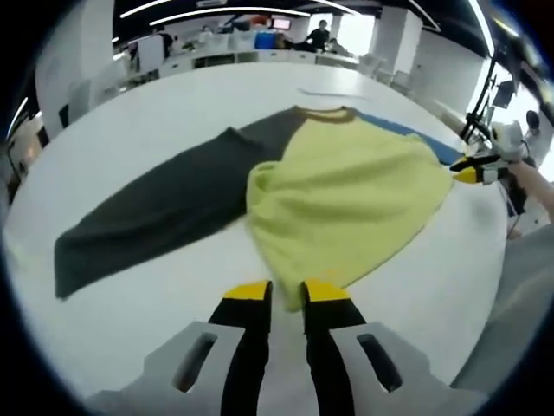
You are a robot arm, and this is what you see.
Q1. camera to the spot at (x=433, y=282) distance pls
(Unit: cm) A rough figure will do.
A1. 12 centimetres

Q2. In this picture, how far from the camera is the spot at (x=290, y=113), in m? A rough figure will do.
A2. 0.29 metres

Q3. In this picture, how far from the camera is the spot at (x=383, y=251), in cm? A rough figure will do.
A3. 14 centimetres

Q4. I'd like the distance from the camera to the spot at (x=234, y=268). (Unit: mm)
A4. 128 millimetres

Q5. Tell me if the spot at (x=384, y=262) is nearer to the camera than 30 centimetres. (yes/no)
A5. yes

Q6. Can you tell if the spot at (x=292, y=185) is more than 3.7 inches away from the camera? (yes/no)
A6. yes

